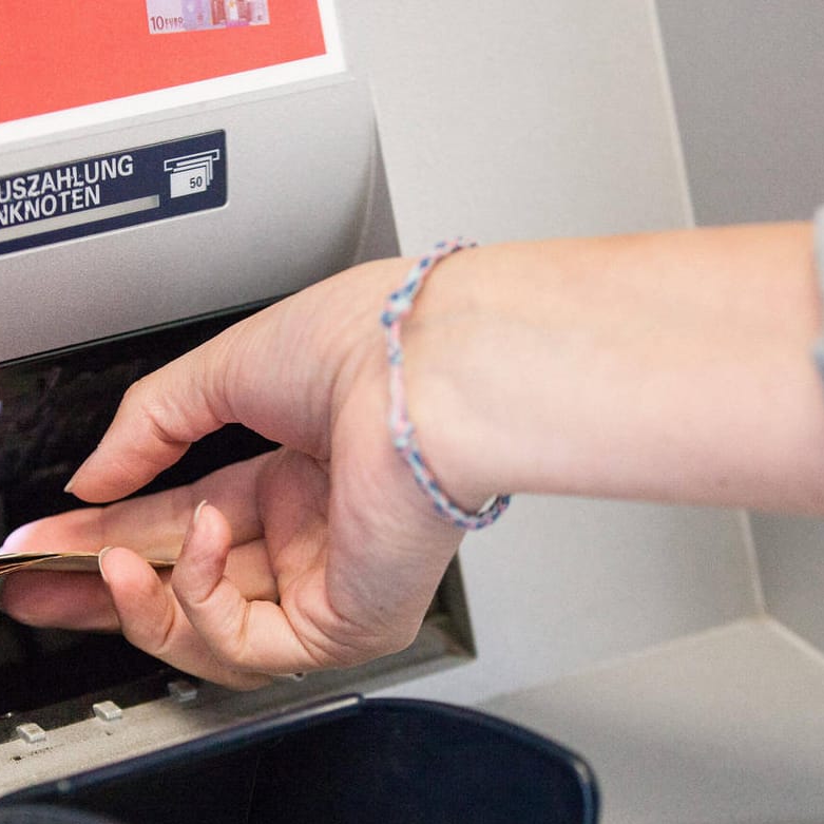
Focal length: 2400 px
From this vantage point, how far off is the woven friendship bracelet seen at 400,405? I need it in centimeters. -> 55.6
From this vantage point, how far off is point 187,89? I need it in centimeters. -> 59.0
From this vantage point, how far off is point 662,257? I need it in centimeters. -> 52.8
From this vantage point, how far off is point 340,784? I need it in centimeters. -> 58.1
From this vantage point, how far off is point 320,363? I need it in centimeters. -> 58.6
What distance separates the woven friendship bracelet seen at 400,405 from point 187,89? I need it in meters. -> 0.100
